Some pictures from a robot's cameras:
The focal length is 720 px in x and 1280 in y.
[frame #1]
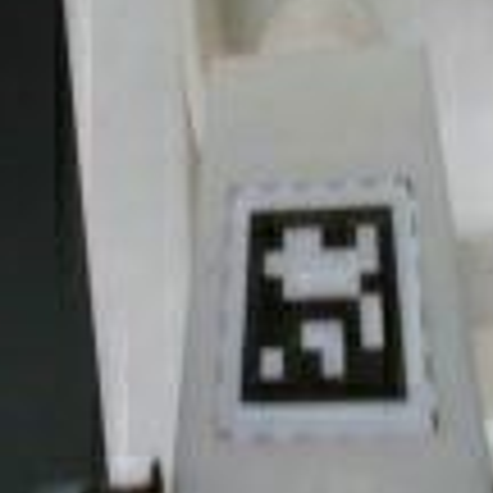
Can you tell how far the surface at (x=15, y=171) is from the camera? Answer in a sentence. The camera sees the surface at (x=15, y=171) at a depth of 17.2 cm.
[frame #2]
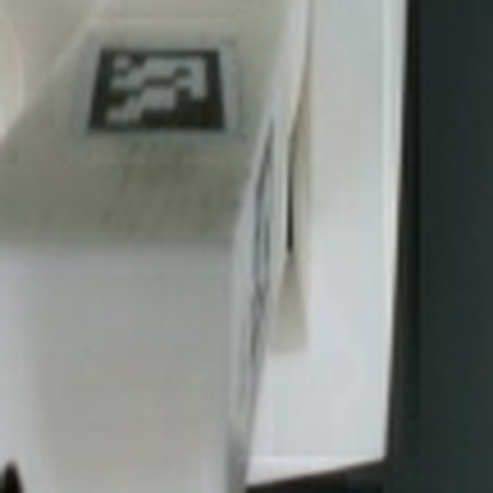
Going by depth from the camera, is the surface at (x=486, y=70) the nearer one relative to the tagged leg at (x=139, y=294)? no
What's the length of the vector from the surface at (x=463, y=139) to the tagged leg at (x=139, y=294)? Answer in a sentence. The surface at (x=463, y=139) and the tagged leg at (x=139, y=294) are 12.6 cm apart.
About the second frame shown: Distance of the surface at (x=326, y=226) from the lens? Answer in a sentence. The surface at (x=326, y=226) has a depth from the camera of 16.2 cm.
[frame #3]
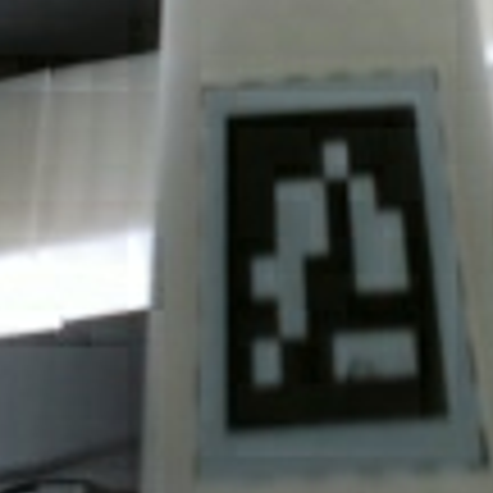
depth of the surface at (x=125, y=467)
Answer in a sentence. From the lens, the surface at (x=125, y=467) is about 31.1 cm away.
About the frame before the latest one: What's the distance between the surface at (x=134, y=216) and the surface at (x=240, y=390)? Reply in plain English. Straight-line distance, the surface at (x=134, y=216) to the surface at (x=240, y=390): 2.3 cm.
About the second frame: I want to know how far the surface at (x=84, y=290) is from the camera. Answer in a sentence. Seen from the camera, the surface at (x=84, y=290) lies at a depth of 9.0 cm.
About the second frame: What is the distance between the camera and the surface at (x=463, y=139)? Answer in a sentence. Seen from the camera, the surface at (x=463, y=139) lies at a depth of 19.2 cm.
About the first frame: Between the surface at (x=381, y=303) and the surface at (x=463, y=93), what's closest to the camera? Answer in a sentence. Of the surface at (x=381, y=303) and the surface at (x=463, y=93), the one in front from the camera's view is the surface at (x=381, y=303).
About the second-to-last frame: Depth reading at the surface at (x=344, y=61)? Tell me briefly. The camera depth at the surface at (x=344, y=61) is 15.3 cm.
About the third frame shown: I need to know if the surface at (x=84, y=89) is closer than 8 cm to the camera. no
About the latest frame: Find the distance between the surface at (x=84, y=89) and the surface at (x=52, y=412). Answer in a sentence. A straight line from the surface at (x=84, y=89) to the surface at (x=52, y=412) would be 12.3 cm long.
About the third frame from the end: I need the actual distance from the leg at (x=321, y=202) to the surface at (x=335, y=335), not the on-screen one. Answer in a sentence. The surface at (x=335, y=335) lies at a distance from the leg at (x=321, y=202) of about 1.3 cm.
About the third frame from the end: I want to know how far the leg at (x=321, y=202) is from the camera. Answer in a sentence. Seen from the camera, the leg at (x=321, y=202) lies at a depth of 9.1 cm.
